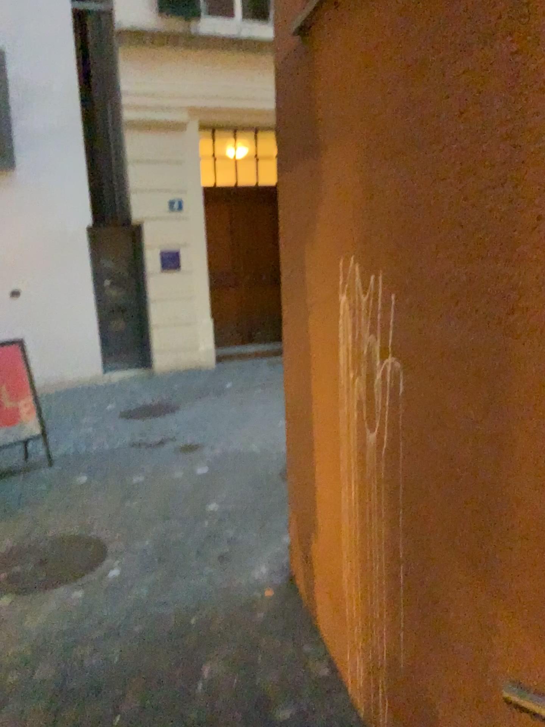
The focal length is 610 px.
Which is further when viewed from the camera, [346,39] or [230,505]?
[230,505]

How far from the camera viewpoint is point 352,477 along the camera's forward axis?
2.05 metres

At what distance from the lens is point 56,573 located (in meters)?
3.35

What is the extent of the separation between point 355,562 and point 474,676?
2.50 feet

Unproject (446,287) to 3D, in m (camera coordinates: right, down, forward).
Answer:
(0.39, -0.15, 1.35)

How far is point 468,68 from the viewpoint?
1203 mm

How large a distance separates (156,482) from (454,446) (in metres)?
3.60

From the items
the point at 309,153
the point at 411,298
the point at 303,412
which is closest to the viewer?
the point at 411,298

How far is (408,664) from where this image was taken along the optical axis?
1.72 metres

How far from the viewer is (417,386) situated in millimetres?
1529

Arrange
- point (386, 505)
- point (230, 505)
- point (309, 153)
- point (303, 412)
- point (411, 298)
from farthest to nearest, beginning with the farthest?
point (230, 505)
point (303, 412)
point (309, 153)
point (386, 505)
point (411, 298)

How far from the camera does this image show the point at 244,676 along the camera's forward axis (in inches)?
96.5

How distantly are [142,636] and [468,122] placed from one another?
8.21ft

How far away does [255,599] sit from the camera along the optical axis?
2.98m

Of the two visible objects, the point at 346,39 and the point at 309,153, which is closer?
the point at 346,39

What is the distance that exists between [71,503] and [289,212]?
2928 mm

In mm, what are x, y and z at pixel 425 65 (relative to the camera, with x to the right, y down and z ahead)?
(349, -656, 1368)

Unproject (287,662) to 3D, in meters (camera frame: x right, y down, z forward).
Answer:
(0.06, 1.28, 2.52)

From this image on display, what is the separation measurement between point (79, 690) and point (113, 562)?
1.03 m

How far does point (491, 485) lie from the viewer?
1229 mm

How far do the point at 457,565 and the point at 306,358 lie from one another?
122 cm

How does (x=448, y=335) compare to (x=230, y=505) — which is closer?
(x=448, y=335)

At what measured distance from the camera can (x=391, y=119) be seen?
5.10 ft
